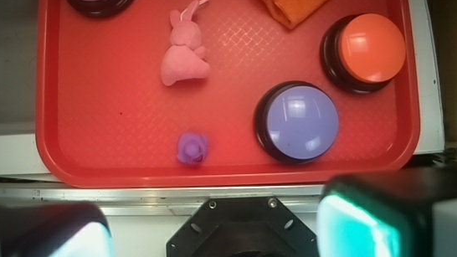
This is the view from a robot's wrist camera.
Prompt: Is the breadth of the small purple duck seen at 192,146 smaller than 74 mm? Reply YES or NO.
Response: YES

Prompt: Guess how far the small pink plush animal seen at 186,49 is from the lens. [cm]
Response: 26.0 cm

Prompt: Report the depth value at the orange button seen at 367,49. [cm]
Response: 26.3 cm

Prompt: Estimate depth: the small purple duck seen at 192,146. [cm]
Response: 26.6 cm

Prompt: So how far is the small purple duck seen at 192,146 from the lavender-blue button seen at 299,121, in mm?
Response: 104 mm

